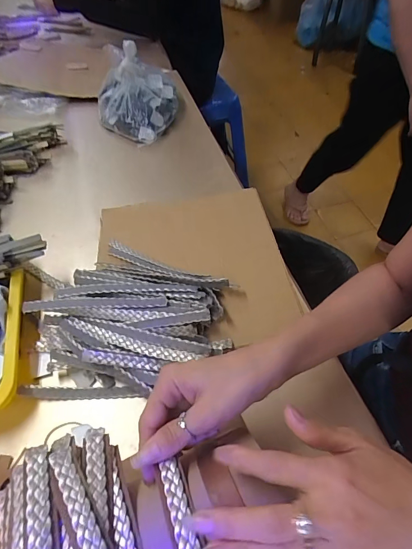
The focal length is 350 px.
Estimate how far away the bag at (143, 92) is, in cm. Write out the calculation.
Endpoints: (132, 40), (132, 141)
Physical size ≈ 21.1 cm
Size in pixels = 141 − 40 = 101 px
Distance from the camera = focal length × physical size ÷ size in pixels = 350 × 21.1 ÷ 101 = 73.1 cm
